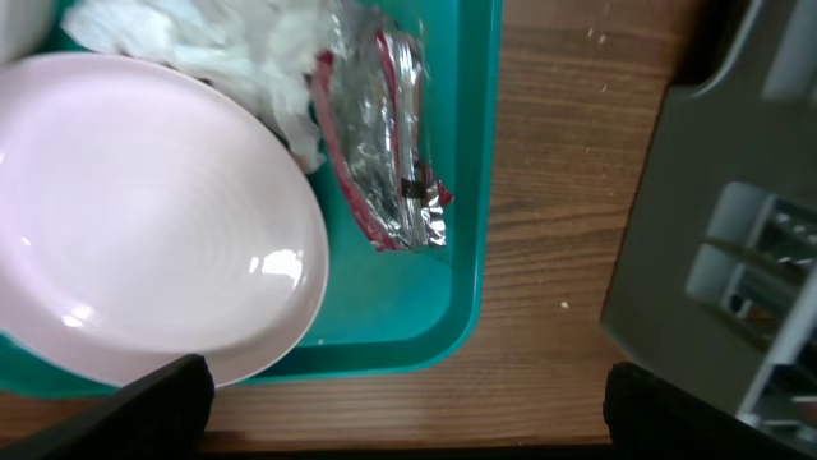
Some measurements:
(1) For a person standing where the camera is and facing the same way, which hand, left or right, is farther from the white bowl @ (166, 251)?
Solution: right
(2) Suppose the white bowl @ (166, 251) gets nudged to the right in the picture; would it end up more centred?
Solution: yes
